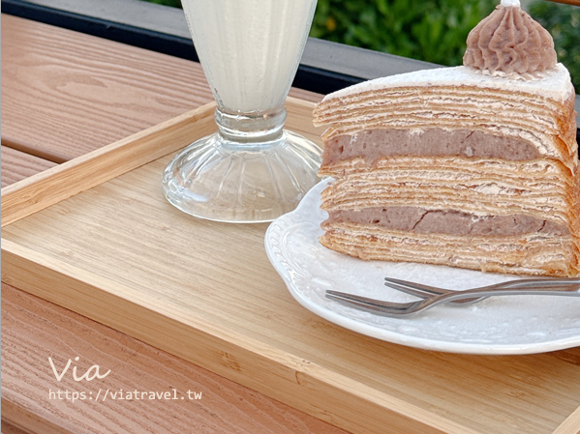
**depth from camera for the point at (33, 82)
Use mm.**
Close to 764 mm.

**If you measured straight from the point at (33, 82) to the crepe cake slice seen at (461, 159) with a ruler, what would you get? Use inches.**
11.3 in

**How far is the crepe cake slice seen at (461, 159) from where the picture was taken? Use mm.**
About 564 mm.

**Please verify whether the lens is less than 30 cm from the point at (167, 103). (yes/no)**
No

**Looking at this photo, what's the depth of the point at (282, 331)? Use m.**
0.530 m, roughly.

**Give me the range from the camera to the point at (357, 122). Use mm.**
Somewhere near 581 mm.

